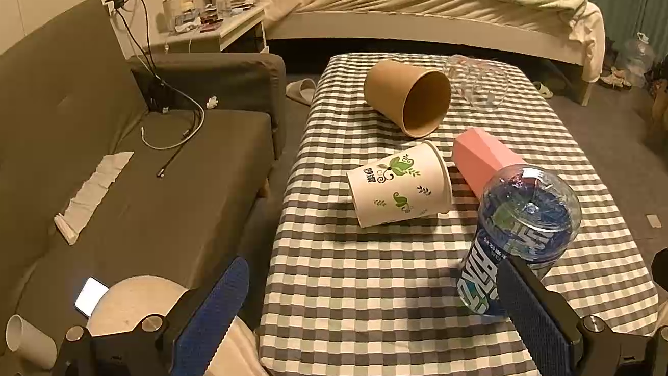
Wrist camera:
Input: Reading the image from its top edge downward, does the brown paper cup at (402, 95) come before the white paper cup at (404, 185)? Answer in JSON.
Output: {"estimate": "yes"}
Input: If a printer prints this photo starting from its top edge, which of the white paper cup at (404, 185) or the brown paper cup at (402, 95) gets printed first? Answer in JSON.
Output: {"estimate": "the brown paper cup"}
